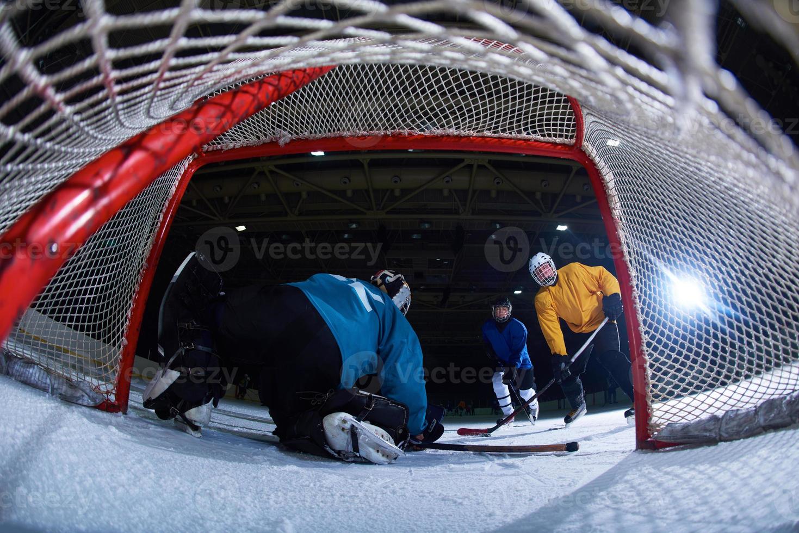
- the player in yellow jersey seen at (582, 318) width estimate (feet): 2.0
- the goalie seen at (299, 359) width estimate (feet): 2.3
- est. length of the goalie skate seen at (361, 439) (feet): 1.1
